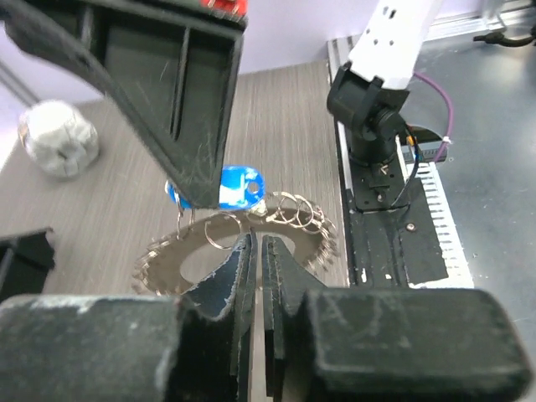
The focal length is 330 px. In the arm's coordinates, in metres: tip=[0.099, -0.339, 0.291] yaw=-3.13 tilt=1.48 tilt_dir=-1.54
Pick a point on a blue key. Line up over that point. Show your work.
Blue key: pixel (243, 182)
Spot straight below the gripper: (323, 352)
Offset right in the picture ≈ -0.008 m
Offset up in the picture ≈ 0.033 m
Picture right, in the arm's axes = (cos(yaw), sin(yaw)) = (cos(-3.13), sin(-3.13)) = (-1.000, -0.012)
Picture up, in the arm's axes = (-sin(yaw), cos(yaw)) = (0.012, -1.000)
Move = offset right × picture right + offset up × picture up = -0.008 × (-1.000, -0.012) + 0.033 × (0.012, -1.000) = (0.008, -0.033) m
Goal = tip + move = (0.099, -0.339) + (0.008, -0.033) = (0.107, -0.372) m
Distance to move = √(0.008² + (-0.033)²) = 0.034 m
Lined up before moving (within 0.02 m)? 0.034 ≥ 0.02, so no
